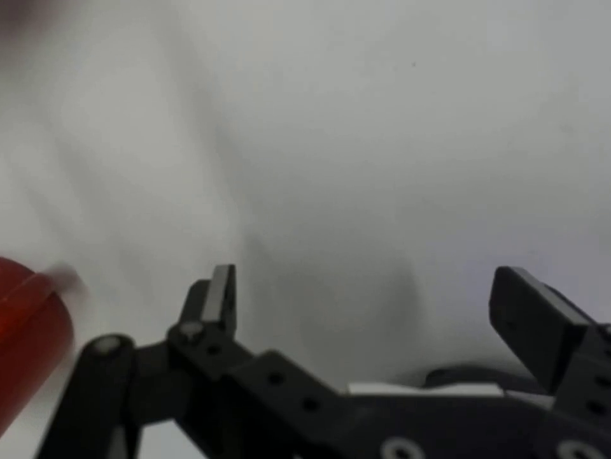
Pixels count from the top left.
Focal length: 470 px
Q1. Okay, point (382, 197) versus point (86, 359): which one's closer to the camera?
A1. Point (86, 359).

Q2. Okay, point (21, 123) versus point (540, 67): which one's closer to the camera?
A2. Point (540, 67).

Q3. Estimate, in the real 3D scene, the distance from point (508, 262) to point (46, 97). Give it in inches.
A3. 8.6 in.

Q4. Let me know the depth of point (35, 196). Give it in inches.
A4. 9.0 in.

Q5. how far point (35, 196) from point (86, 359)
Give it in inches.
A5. 6.5 in.

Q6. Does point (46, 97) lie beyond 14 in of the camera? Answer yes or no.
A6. No.

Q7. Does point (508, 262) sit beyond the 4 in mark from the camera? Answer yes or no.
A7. Yes.

